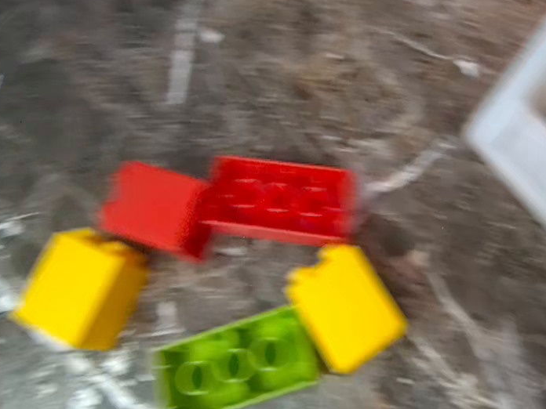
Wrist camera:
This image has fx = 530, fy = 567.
Actual length of the lime green lego at pixel (234, 367), please. Round it. 7 centimetres.
What distance separates the lime green lego at pixel (234, 367) from the camera? Round it. 23 centimetres.
Camera distance of the square yellow brick at pixel (88, 279)? Round it. 23 centimetres.
